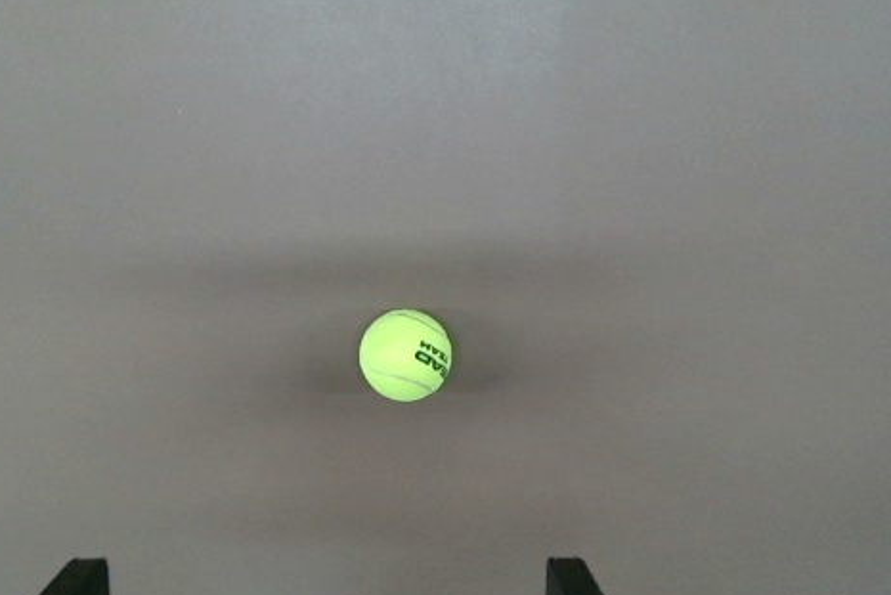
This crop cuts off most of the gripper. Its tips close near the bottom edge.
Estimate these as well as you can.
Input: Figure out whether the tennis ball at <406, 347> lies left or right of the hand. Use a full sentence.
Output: In the photo, the tennis ball at <406, 347> is found to the right of the gripper.
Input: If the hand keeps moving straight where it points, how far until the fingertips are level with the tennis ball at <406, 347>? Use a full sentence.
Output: Ignoring sideways offset, the tennis ball at <406, 347> is ahead of the fingertips along the gripper's axis by 31.2 cm.
